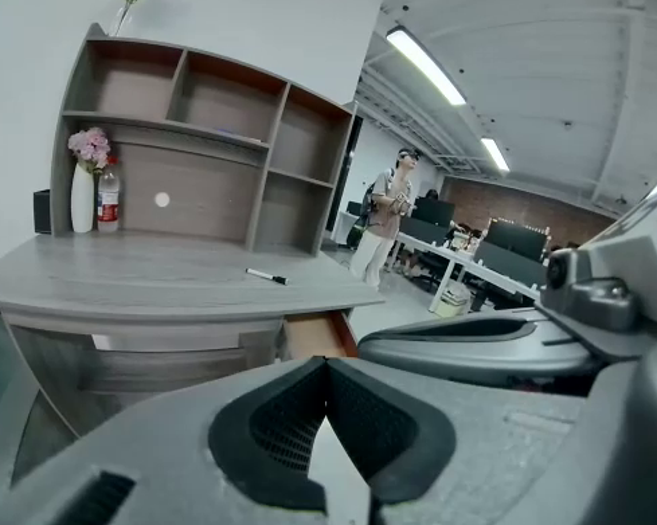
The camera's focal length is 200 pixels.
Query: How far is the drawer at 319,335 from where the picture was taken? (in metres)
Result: Looks like 0.544 m.
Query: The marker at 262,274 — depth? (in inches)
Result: Around 19.6 in.
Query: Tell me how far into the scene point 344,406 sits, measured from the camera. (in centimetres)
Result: Roughly 8.6 cm.
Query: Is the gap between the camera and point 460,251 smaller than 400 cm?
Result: yes
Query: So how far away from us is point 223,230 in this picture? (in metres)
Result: 0.682 m or so.
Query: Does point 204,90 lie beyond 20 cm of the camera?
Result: yes
